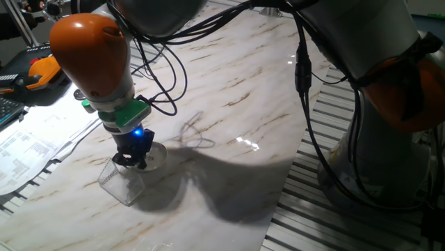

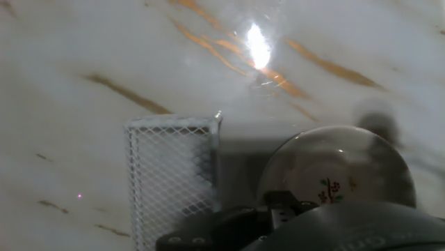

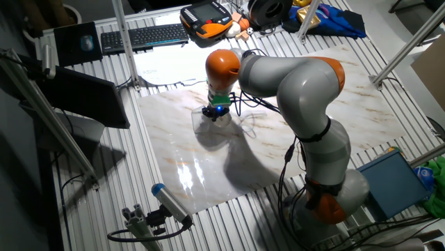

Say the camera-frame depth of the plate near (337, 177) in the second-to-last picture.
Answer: approximately 209 mm
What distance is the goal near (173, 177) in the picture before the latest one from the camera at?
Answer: approximately 224 mm
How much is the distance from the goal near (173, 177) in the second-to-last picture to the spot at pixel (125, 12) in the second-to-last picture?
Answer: approximately 118 mm
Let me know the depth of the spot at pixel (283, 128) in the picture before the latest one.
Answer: approximately 221 mm
